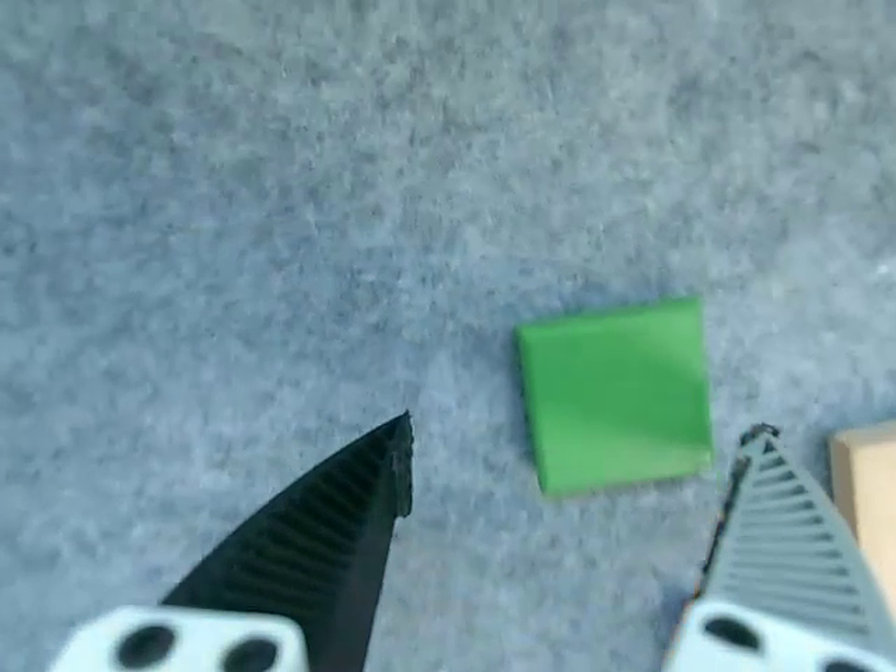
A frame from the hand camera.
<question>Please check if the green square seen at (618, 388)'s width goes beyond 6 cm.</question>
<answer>No.</answer>
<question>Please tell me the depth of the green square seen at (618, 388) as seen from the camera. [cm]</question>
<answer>12.3 cm or so.</answer>
